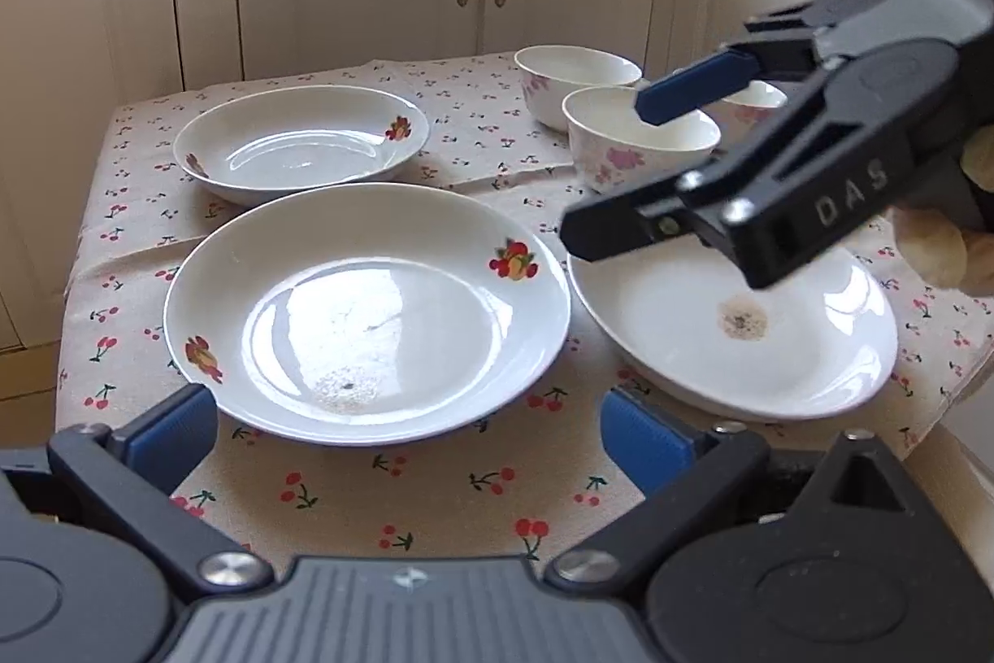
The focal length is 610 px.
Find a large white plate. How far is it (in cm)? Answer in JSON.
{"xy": [341, 316], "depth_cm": 29.4}
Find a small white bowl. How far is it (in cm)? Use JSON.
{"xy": [617, 150], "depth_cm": 35.4}
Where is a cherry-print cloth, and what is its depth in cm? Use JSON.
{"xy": [527, 481], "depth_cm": 21.7}
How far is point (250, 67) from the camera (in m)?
0.822
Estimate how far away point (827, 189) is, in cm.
9.9
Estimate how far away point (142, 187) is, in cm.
41.4
